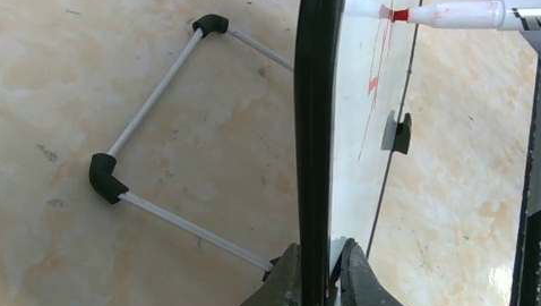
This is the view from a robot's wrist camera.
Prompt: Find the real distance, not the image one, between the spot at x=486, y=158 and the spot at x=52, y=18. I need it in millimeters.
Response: Best guess: 377 mm.

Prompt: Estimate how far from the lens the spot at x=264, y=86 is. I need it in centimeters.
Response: Depth: 33.9 cm.

